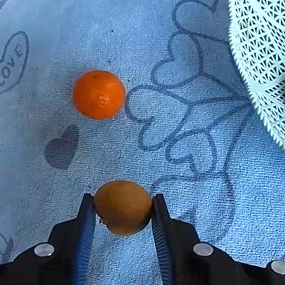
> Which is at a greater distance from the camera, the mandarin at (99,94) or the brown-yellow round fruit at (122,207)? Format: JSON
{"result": "mandarin"}
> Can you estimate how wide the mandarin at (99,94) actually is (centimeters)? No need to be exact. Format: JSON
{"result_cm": 4}
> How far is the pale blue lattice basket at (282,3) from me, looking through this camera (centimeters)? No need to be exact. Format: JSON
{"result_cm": 16}
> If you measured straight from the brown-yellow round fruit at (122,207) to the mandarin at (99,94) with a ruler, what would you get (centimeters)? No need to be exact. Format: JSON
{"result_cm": 10}
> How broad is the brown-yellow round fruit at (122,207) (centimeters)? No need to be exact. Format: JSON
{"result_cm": 3}
